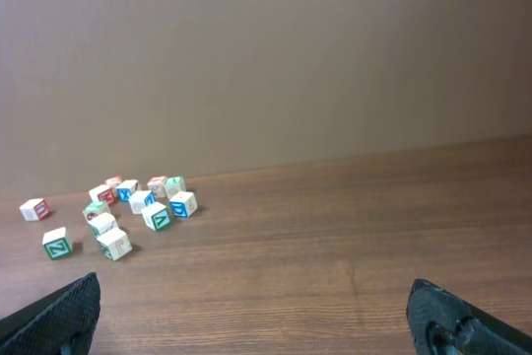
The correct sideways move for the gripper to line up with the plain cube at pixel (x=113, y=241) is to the left.
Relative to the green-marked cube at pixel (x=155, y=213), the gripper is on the right.
